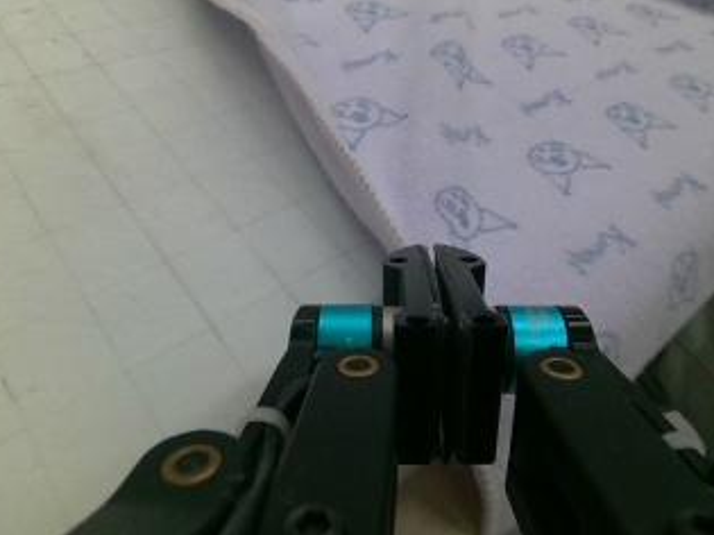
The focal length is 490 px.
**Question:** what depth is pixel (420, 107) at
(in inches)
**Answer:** Around 7.3 inches.

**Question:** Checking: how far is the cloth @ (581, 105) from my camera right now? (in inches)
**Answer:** Approximately 7.9 inches.

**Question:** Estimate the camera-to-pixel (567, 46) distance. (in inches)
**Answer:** Looks like 9.2 inches.

